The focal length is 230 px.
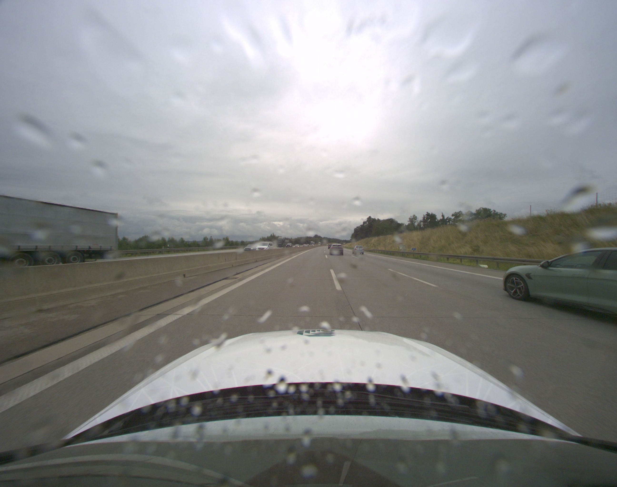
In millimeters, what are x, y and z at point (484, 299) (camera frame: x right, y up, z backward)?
(4631, -1529, -6226)

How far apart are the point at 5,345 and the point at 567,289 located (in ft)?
33.7

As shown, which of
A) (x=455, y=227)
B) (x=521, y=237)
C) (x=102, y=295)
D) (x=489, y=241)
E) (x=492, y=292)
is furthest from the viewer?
(x=455, y=227)

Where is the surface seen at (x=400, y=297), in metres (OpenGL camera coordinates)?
(2.45, -1.53, -6.44)

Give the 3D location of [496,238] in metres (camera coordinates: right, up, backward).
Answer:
(18.15, 0.35, -22.84)

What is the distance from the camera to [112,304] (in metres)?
5.83

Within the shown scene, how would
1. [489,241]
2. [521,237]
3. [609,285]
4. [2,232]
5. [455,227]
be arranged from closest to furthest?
1. [609,285]
2. [2,232]
3. [521,237]
4. [489,241]
5. [455,227]

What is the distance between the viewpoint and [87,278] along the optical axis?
6.14m

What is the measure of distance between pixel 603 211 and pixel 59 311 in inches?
1067

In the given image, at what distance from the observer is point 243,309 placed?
5284 millimetres

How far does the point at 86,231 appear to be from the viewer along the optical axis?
51.0ft

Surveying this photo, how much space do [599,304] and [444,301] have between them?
2.65m

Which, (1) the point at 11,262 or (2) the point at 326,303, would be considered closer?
(2) the point at 326,303

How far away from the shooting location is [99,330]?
13.7 ft

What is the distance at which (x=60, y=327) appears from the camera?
13.8ft

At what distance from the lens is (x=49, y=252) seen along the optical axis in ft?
44.6

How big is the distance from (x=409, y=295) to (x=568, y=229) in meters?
18.8

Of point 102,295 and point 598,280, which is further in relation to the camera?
point 102,295

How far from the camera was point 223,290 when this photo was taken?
751 cm

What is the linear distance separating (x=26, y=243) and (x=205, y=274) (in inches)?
401

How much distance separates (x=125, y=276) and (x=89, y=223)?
42.6ft

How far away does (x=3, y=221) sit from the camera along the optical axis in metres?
11.6

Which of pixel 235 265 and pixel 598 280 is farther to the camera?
pixel 235 265
